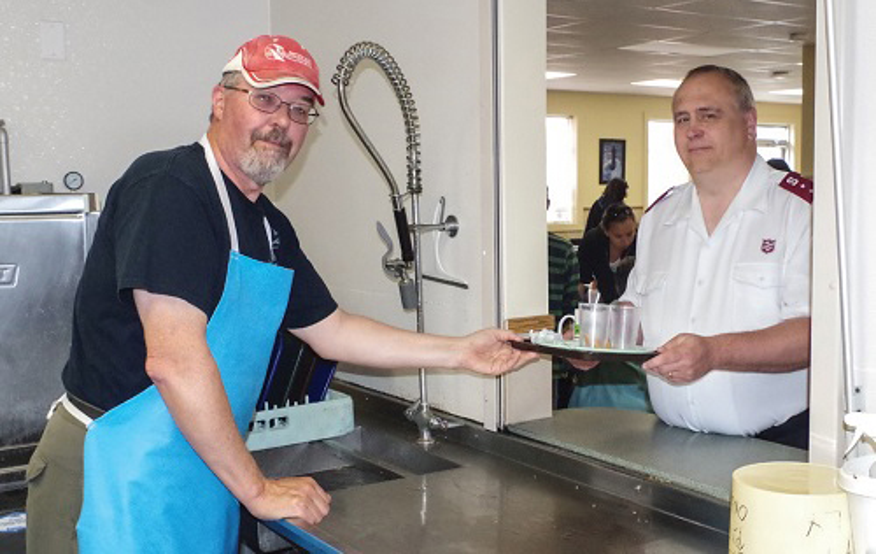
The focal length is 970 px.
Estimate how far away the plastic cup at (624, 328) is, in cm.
181.9
